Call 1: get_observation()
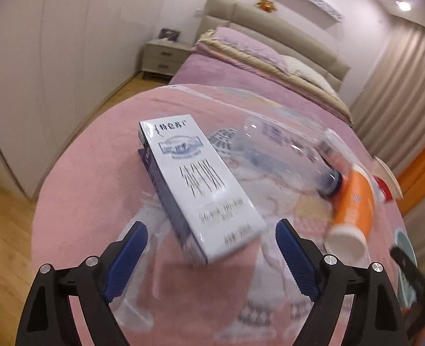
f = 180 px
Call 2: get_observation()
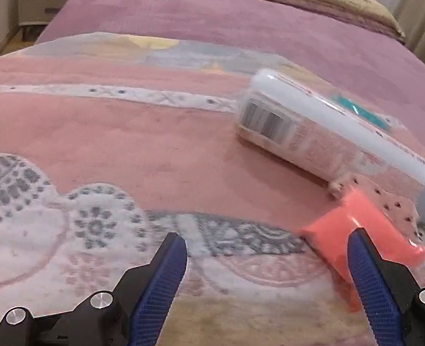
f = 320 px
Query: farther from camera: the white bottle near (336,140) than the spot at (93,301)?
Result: yep
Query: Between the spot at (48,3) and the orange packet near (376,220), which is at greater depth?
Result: the spot at (48,3)
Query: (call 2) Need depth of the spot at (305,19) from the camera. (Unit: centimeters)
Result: 119.0 cm
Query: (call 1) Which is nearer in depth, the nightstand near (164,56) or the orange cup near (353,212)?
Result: the orange cup
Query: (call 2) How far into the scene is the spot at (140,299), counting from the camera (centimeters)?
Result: 8.2 cm
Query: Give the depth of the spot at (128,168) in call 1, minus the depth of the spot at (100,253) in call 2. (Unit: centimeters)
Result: 3.3 cm
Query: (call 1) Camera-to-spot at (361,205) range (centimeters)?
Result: 16.1 cm
